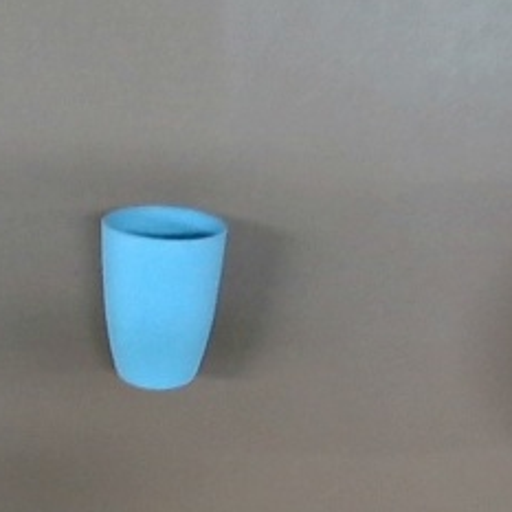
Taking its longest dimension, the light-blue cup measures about 12.2 cm.
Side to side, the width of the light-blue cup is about 7.1 cm.
